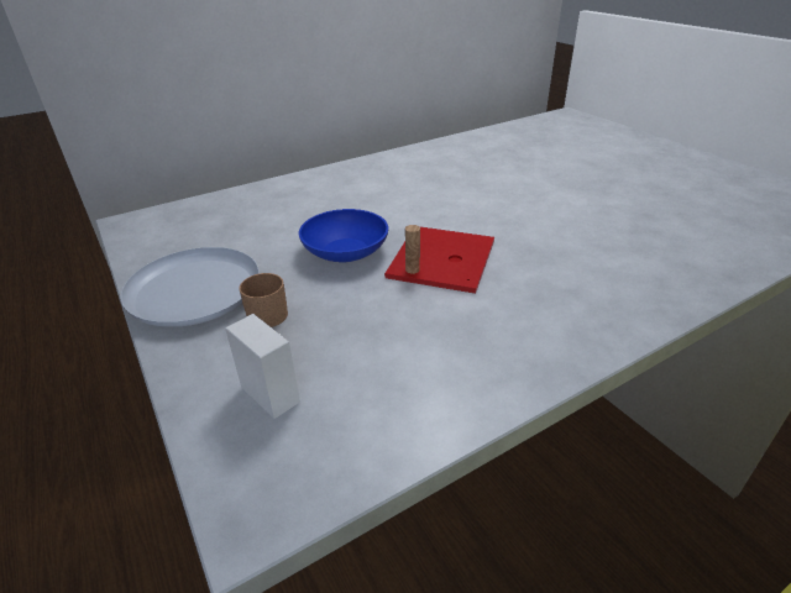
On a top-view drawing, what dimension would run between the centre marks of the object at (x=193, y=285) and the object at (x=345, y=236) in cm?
21.8

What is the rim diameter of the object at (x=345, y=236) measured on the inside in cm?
12.3

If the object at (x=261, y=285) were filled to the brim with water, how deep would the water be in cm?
4.3

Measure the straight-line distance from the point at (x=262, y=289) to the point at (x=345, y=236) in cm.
18.9

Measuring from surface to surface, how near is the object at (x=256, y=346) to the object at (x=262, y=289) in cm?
7.7

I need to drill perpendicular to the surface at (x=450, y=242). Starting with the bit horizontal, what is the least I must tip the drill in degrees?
90

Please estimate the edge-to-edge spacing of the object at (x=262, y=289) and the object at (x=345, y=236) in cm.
8.4

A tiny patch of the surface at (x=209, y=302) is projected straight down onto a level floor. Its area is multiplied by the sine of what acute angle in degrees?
90

